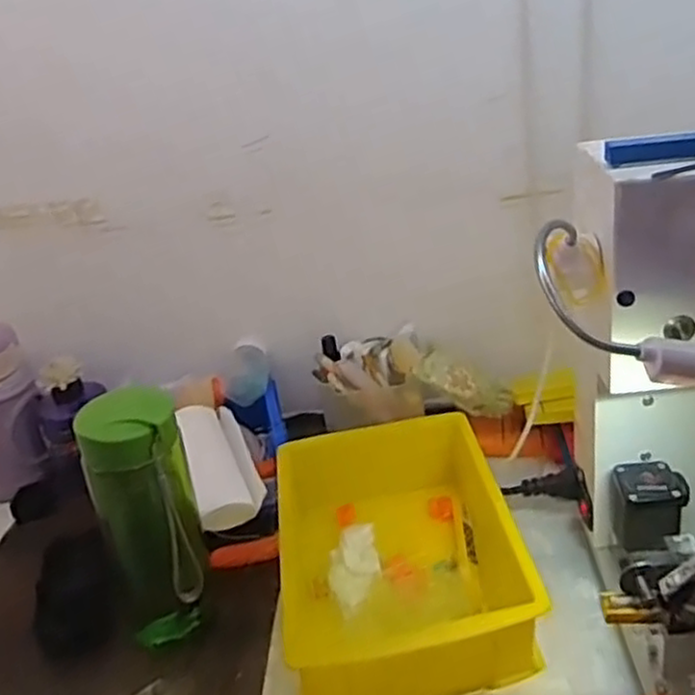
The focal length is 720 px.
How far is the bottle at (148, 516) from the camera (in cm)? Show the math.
Endpoints: (115, 389), (175, 642)
True size ≈ 19.7 cm
Apparent size = √((175 − 115)² + (642 − 389)²) = 260 px
Distance = focal length × true size / apparent size = 720 × 19.7 / 260 = 54.6 cm
